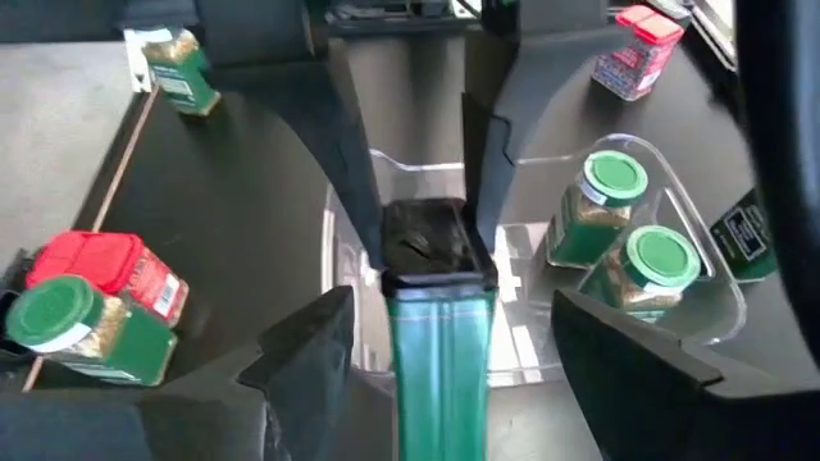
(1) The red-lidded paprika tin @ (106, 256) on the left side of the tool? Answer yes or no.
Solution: yes
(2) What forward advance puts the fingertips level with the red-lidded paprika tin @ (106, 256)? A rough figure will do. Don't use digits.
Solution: one hundred seventy-six millimetres
